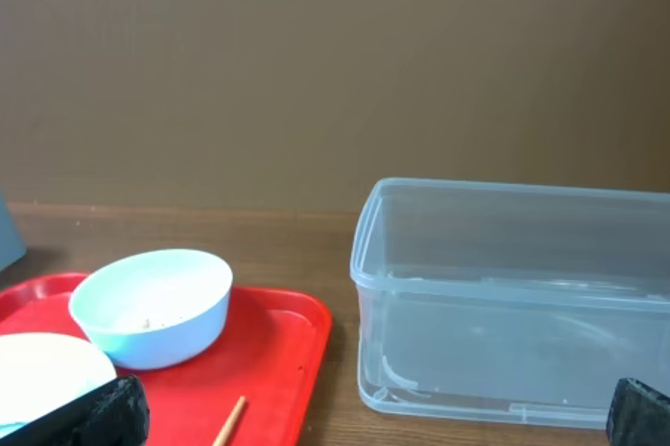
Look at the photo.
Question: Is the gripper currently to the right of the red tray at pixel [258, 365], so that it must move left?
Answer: yes

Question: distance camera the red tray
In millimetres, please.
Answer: 367

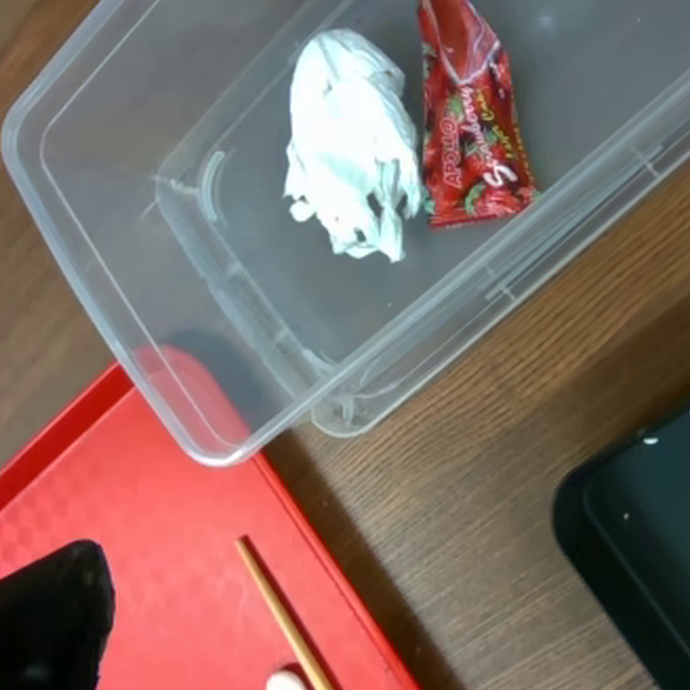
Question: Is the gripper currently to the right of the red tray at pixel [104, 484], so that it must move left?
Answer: yes

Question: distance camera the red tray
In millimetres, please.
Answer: 394

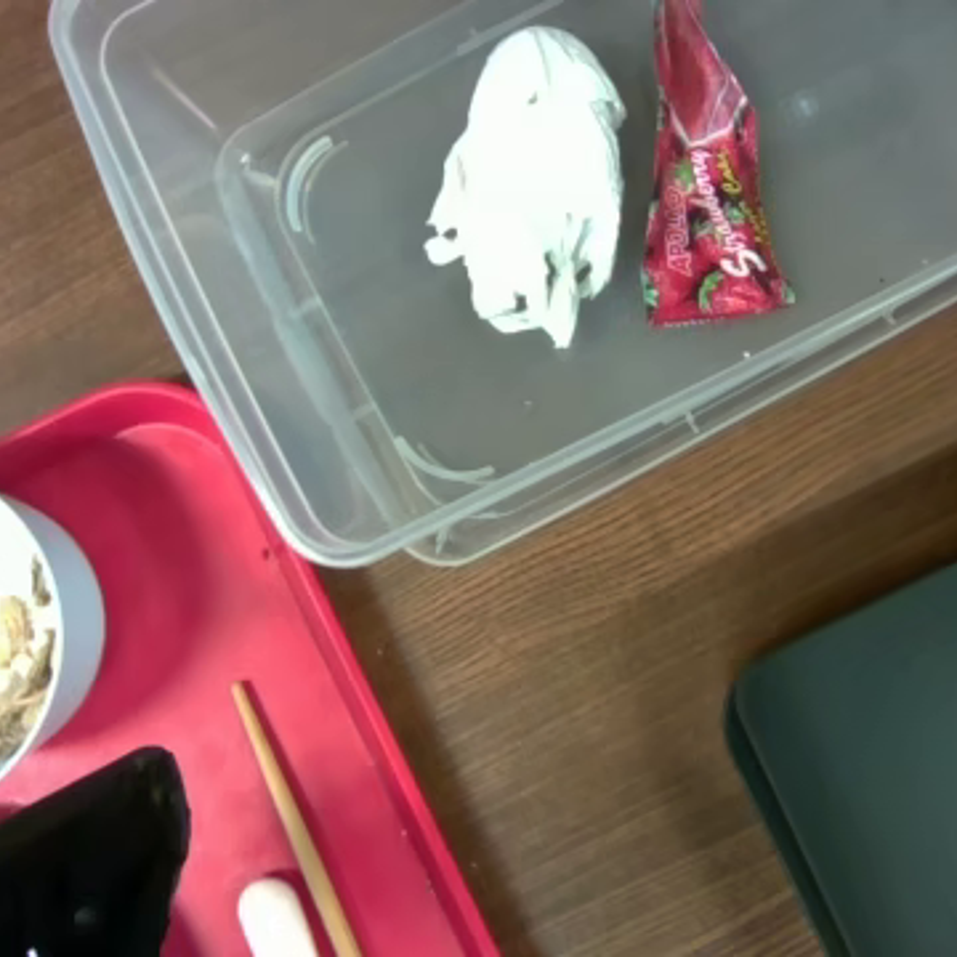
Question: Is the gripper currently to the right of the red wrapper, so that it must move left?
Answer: no

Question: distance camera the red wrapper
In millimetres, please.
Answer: 313

